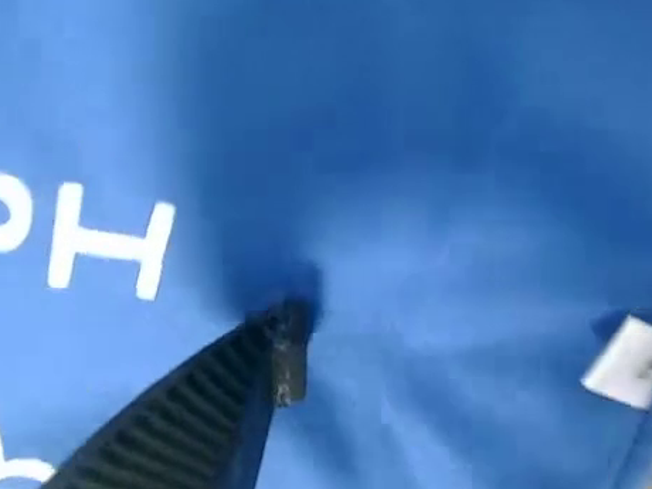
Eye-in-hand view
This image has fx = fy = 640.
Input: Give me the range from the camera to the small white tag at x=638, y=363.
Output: 5.4 inches.
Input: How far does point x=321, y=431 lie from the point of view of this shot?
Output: 6.2 inches.
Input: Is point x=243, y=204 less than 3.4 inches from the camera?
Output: Nope.
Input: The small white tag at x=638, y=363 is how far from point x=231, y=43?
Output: 4.2 inches.
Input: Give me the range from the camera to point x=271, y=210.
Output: 5.1 inches.
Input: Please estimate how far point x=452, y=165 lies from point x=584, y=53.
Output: 1.2 inches.
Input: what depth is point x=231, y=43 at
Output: 4.4 inches.
